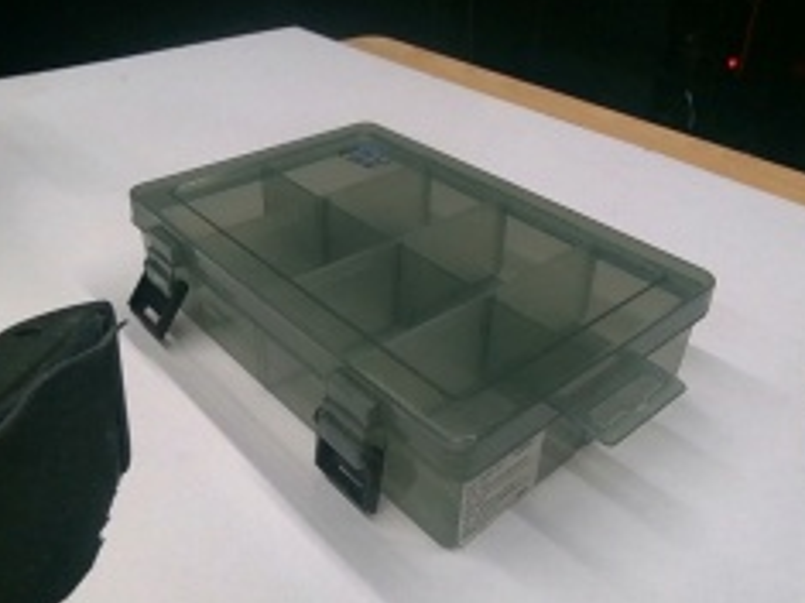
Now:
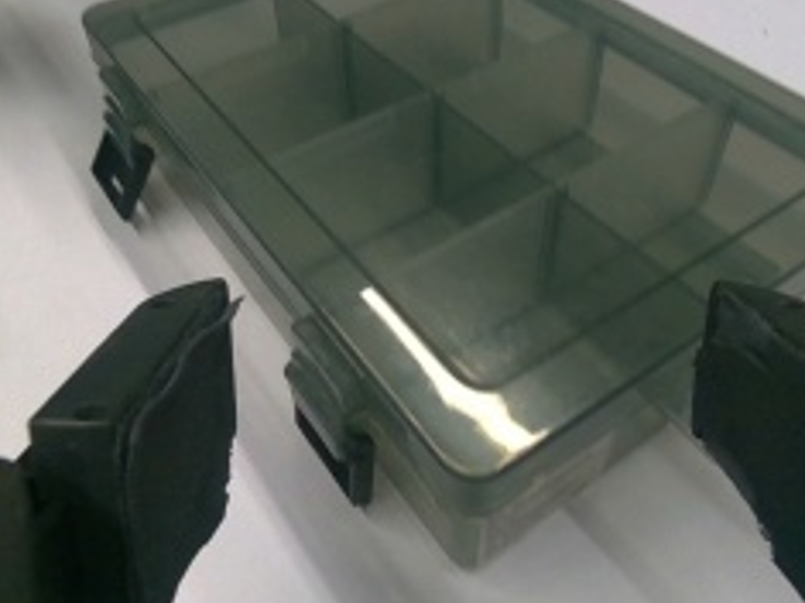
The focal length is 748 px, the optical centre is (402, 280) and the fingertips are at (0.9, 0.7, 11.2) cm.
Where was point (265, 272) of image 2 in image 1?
[300, 350]
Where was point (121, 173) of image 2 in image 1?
[157, 303]
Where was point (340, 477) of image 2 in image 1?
[357, 492]
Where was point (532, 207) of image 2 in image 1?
[475, 304]
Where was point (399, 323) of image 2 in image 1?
[402, 368]
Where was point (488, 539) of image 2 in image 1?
[465, 515]
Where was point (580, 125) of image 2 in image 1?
[492, 269]
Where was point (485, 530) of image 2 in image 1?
[465, 503]
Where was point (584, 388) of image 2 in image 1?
[525, 394]
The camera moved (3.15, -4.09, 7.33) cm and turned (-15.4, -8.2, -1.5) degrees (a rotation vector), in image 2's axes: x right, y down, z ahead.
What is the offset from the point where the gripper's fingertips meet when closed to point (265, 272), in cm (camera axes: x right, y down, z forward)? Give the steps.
Same point in image 1: (300, 350)
Lens distortion: small
Corrected for the turn = (300, 350) rotated by (15.4, 8.2, 1.5) degrees = (409, 146)
Parallax in x = 409 - 265 = 144 px
Pixels from centre = 409 - 402 = 7 px
Depth = (focal length × move right - pixels from centre × move ahead) / parallax = (748 × 3.15 - 7 × 7.33) / 144 = (2356.2 - 51.31) / 144 = 2304.89 / 144 = 16.0 cm
Right of the camera = (x - centre x) × depth / focal length = (265 - 402) × 16.0 / 748 = -2.9 cm
Down from the camera = (y - centre y) × depth / focal length = (272 - 280) × 16.0 / 748 = -0.2 cm
From the fingertips = (right, down, depth) - fingertips = (-2.9, -0.2, 16.0) - (0.9, 0.7, 11.2) = (-3.8, -0.9, 4.8) cm
Between the fingers? no
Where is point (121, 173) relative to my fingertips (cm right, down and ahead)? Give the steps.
Same point in image 1: (157, 303)
Lens distortion: small
Corrected for the turn = (157, 303) rotated by (15.4, 8.2, 1.5) degrees = (268, 96)
Parallax in x = 268 - 121 = 147 px
Pixels from centre = 268 - 402 = -134 px
Depth = (focal length × move right - pixels from centre × move ahead) / parallax = (748 × 3.15 - (-134) × 7.33) / 147 = (2356.2 - (-982.22)) / 147 = 3338.42 / 147 = 22.7 cm
Right of the camera = (x - centre x) × depth / focal length = (121 - 402) × 22.7 / 748 = -8.5 cm
Down from the camera = (y - centre y) × depth / focal length = (173 - 280) × 22.7 / 748 = -3.2 cm
From the fingertips = (right, down, depth) - fingertips = (-8.5, -3.2, 22.7) - (0.9, 0.7, 11.2) = (-9.4, -3.9, 11.5) cm
Between the fingers? no
